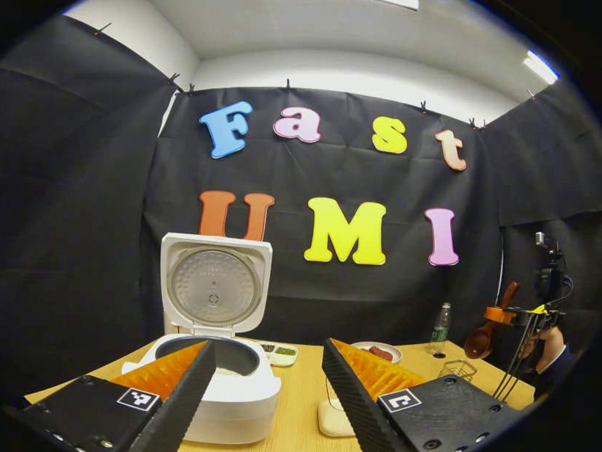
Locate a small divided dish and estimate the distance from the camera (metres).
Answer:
[279,352], 0.628 metres

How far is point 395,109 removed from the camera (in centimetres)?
103.5

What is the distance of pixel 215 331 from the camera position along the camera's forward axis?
17.21 inches

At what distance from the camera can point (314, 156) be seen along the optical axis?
98.3cm

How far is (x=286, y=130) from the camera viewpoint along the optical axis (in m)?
1.014

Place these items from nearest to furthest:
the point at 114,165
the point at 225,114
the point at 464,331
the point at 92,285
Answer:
the point at 92,285
the point at 114,165
the point at 464,331
the point at 225,114

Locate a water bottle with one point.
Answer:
(440, 329)

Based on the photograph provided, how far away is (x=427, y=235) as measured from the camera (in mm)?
902

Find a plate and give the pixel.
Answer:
(374,352)

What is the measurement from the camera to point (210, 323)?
1.447ft

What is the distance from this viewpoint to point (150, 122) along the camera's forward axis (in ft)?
2.730

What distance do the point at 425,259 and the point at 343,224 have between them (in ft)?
1.301

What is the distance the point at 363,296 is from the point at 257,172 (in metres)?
0.733

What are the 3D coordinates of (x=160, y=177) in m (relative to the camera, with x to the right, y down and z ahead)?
(-0.616, -0.256, 0.890)

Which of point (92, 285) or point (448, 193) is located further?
point (448, 193)

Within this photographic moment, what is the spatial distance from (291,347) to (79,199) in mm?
951

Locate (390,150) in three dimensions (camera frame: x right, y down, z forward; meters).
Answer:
(0.427, -0.409, 0.999)

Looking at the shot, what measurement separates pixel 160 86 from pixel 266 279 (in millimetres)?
1202

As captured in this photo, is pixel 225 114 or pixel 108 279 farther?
pixel 225 114

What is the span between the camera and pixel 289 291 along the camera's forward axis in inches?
34.01
